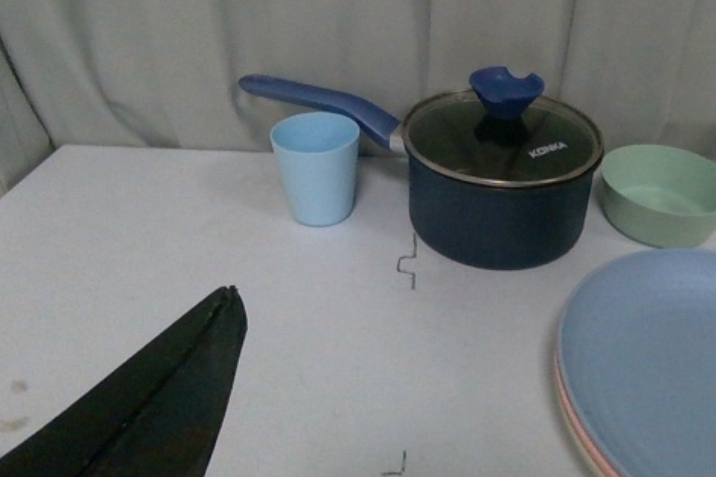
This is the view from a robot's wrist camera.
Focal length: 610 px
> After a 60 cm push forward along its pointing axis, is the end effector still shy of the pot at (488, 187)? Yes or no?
No.
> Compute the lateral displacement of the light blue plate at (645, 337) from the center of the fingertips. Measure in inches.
5.9 in to the right.
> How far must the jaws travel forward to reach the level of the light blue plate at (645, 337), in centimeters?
23.2 cm.
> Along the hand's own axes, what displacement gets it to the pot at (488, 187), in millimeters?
41 mm to the right, 171 mm down and 306 mm forward.
